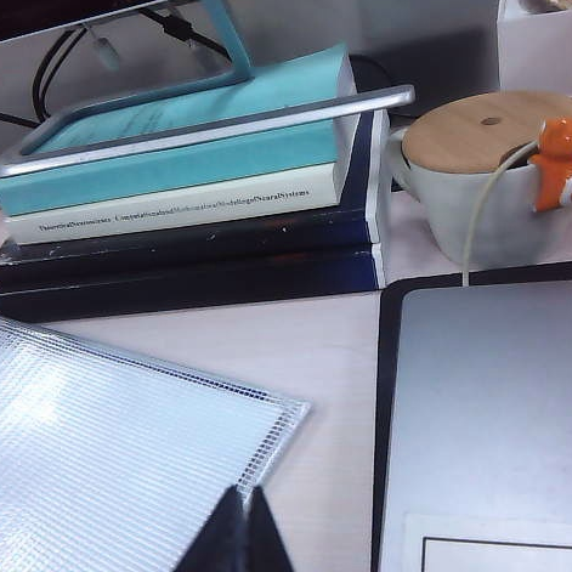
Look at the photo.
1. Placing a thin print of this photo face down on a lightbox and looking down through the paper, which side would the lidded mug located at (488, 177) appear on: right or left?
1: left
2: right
1
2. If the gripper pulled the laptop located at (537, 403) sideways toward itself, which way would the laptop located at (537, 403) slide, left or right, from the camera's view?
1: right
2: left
2
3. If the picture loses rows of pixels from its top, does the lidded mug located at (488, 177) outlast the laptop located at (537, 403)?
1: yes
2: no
2
